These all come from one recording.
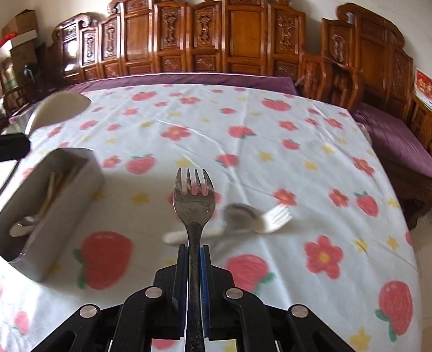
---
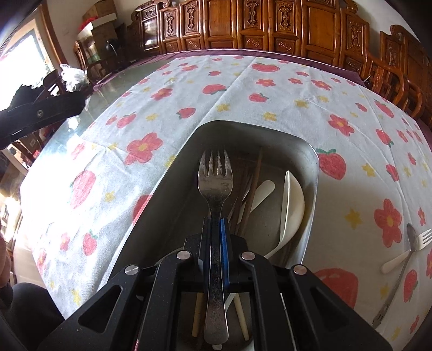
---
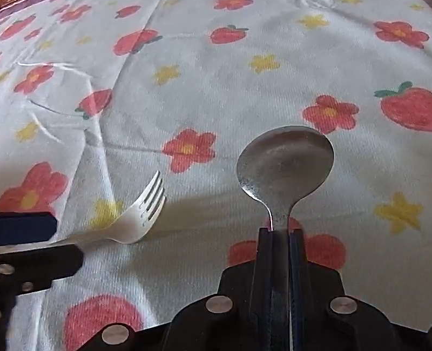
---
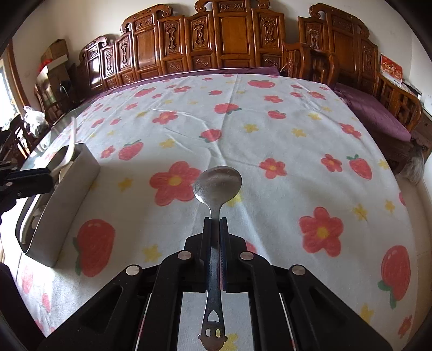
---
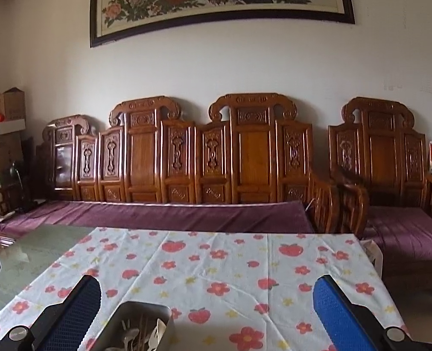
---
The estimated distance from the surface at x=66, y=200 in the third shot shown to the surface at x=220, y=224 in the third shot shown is 107 millimetres.
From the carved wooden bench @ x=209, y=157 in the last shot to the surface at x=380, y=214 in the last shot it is 1046 millimetres.
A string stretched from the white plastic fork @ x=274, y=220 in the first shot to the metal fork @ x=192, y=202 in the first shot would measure 134 millimetres.
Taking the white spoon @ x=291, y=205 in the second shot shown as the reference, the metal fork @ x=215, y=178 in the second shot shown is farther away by 25 millimetres.
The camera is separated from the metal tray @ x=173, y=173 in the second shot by 143 millimetres.
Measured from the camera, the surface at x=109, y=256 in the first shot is 209 millimetres away.
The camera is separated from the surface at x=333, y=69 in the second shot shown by 612 millimetres.
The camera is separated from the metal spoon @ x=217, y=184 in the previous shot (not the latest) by 144 millimetres.
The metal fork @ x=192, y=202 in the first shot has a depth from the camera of 140 millimetres.
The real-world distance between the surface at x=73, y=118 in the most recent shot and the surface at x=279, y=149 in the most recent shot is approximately 1490 millimetres.
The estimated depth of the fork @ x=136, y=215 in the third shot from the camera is 178 millimetres.
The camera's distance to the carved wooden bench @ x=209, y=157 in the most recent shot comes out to 1578 millimetres.
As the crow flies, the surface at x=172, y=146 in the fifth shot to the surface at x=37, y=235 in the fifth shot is 953 millimetres.
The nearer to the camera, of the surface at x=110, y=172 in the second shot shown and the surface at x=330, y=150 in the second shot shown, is the surface at x=330, y=150 in the second shot shown.
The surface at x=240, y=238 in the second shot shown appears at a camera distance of 99 millimetres.
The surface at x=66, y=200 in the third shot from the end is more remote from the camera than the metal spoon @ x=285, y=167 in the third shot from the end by 64 millimetres.
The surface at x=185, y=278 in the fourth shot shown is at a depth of 68 millimetres.
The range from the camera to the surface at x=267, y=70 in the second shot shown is 352 millimetres.
